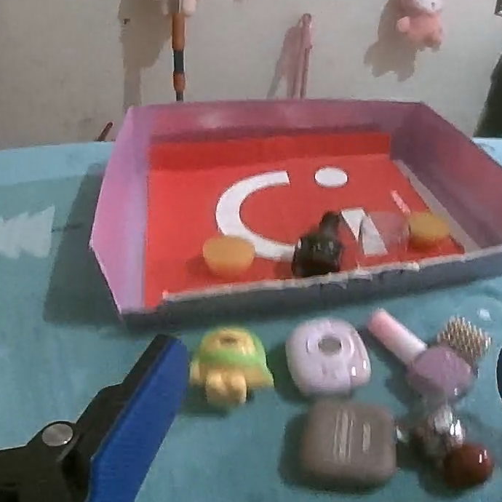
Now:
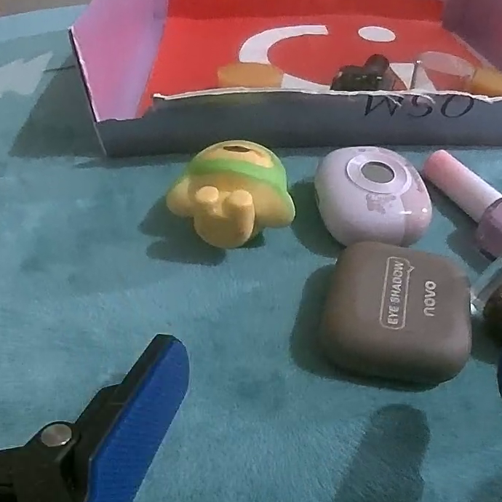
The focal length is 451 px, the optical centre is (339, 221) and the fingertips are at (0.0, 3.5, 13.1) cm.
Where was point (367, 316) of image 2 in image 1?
[325, 454]
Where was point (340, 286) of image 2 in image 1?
[307, 434]
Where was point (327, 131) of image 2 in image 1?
[292, 303]
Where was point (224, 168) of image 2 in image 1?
[223, 358]
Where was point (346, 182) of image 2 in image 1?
[307, 355]
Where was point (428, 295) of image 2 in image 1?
[365, 436]
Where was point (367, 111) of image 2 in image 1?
[321, 292]
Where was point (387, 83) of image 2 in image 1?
[338, 246]
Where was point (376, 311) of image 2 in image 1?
[331, 450]
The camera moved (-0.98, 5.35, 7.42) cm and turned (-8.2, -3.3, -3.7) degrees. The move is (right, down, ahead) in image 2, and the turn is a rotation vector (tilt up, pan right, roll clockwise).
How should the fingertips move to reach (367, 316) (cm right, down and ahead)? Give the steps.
Same point in image 1: (325, 454)
Lens distortion: too large to triangulate
Depth by eye ≈ 13.5 cm
Right of the camera = (x - centre x) × depth / focal length = (367 - 339) × 13.5 / 451 = 0.8 cm
Down from the camera = (y - centre y) × depth / focal length = (316 - 221) × 13.5 / 451 = 2.8 cm
From the fingertips = (right, down, depth) - fingertips = (0.8, 2.8, 13.5) - (0.0, 3.5, 13.1) = (0.8, -0.7, 0.4) cm
Between the fingers? maybe
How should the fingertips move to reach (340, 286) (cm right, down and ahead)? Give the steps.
Same point in image 1: (307, 434)
Lens distortion: too large to triangulate
Depth by eye ≈ 14.4 cm
Right of the camera = (x - centre x) × depth / focal length = (340 - 339) × 14.4 / 451 = 0.0 cm
Down from the camera = (y - centre y) × depth / focal length = (286 - 221) × 14.4 / 451 = 2.1 cm
From the fingertips = (right, down, depth) - fingertips = (0.0, 2.1, 14.4) - (0.0, 3.5, 13.1) = (0.0, -1.4, 1.3) cm
Between the fingers? no
